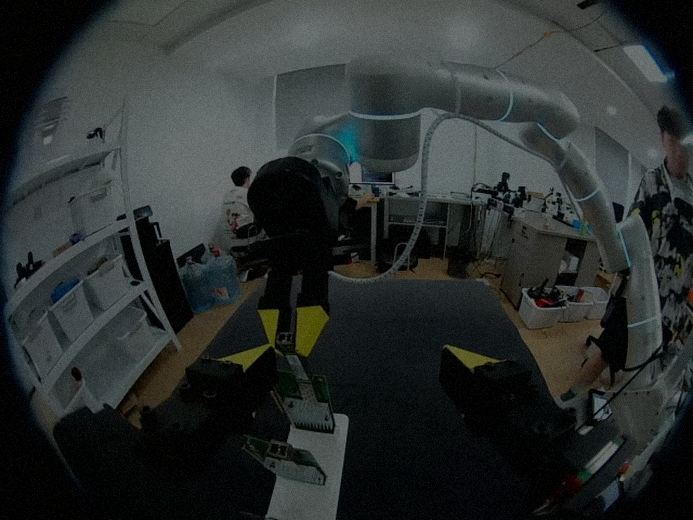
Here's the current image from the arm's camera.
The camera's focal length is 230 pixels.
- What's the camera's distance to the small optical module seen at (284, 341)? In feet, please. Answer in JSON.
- {"value_ft": 0.5}
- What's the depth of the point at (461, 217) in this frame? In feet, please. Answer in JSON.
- {"value_ft": 8.5}
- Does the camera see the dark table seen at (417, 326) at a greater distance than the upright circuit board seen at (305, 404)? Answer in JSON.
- {"value": true}
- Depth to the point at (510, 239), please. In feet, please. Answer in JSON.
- {"value_ft": 6.3}
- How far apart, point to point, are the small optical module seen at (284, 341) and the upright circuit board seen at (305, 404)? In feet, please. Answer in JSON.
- {"value_ft": 0.3}
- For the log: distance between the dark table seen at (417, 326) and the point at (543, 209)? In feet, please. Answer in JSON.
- {"value_ft": 9.0}
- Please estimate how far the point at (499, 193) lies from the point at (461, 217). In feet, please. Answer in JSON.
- {"value_ft": 2.3}
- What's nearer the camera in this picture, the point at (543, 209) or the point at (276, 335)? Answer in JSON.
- {"value": "point at (276, 335)"}
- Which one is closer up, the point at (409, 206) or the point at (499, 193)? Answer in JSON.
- {"value": "point at (499, 193)"}
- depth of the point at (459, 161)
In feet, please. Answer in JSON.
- {"value_ft": 8.2}
